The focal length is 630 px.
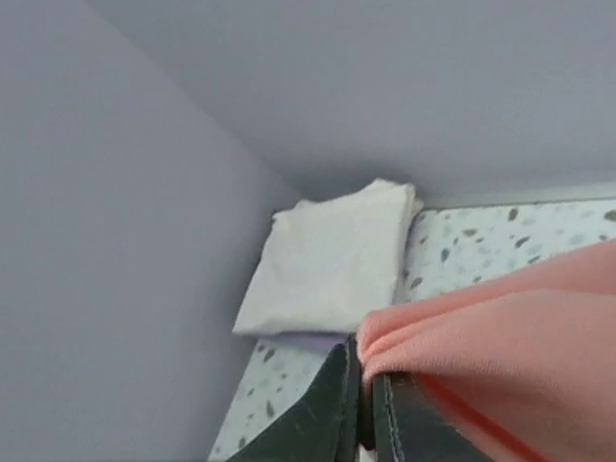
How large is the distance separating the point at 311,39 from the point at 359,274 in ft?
0.964

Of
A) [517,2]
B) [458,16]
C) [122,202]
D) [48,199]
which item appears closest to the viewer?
[517,2]

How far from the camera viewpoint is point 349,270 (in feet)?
2.730

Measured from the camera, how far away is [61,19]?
83.2 cm

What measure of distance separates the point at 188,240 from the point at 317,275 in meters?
0.211

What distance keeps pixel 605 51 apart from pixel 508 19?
96 millimetres

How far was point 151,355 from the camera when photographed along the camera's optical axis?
0.894 m

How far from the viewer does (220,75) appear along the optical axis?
34.32 inches

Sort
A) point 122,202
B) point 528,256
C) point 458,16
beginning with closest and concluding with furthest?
point 458,16, point 528,256, point 122,202

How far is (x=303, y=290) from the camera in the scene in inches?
34.09

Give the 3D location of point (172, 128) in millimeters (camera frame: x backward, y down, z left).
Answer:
(-937, -144, 192)

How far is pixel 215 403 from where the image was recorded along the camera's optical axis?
0.958 metres

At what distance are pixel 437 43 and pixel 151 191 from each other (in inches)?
17.91

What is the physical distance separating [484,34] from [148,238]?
1.732 feet

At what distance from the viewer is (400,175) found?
0.904 meters

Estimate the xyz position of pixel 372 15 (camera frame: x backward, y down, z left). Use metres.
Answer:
(-0.658, -0.220, -0.067)

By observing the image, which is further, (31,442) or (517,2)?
(31,442)

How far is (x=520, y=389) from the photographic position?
136 millimetres

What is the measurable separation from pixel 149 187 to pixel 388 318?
2.647ft

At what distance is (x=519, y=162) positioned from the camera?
0.769 m

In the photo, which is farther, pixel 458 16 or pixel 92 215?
pixel 92 215

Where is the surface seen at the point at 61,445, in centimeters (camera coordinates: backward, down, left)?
(-80.4, 27.1, 31.0)

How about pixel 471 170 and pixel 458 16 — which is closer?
pixel 458 16
